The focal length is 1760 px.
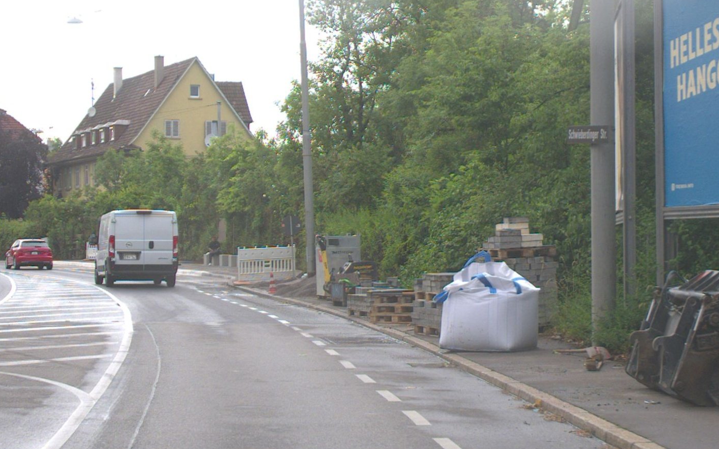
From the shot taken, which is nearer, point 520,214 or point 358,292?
point 520,214

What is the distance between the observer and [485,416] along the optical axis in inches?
575

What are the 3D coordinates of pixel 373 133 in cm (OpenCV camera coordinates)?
(52, -333, 6465)

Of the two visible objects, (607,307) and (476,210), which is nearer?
(607,307)

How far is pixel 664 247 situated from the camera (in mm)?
19715

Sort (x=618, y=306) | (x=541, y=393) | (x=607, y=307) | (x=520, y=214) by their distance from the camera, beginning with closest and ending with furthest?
(x=541, y=393) < (x=618, y=306) < (x=607, y=307) < (x=520, y=214)

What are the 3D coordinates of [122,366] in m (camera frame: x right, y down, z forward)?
(-2.67, 1.58, 19.75)

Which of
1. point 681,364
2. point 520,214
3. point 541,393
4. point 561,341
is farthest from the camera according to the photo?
point 520,214

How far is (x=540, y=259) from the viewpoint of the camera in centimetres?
2419

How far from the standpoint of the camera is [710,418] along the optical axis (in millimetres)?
13480

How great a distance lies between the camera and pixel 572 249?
25.2 meters

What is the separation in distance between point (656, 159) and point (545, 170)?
5.78 metres

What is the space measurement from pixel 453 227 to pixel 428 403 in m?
16.9

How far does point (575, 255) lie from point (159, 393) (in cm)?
1040

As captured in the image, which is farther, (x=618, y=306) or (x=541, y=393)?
(x=618, y=306)

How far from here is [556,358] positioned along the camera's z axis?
66.3ft

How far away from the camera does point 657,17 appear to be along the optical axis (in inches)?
852

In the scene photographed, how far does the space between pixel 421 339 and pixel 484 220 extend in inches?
212

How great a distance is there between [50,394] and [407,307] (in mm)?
13387

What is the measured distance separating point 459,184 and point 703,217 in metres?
18.2

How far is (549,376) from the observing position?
17.8 metres

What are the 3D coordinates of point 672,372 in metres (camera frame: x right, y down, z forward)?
(2.70, 1.27, 15.29)

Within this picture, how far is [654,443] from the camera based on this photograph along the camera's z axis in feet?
39.9
